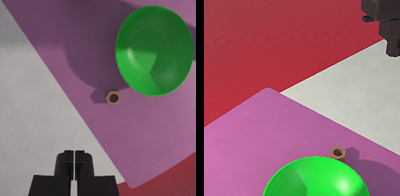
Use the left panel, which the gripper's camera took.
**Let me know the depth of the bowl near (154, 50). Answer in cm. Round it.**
36 centimeters

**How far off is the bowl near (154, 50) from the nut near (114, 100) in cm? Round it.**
15 centimeters

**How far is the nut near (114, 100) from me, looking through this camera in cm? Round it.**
38 centimeters

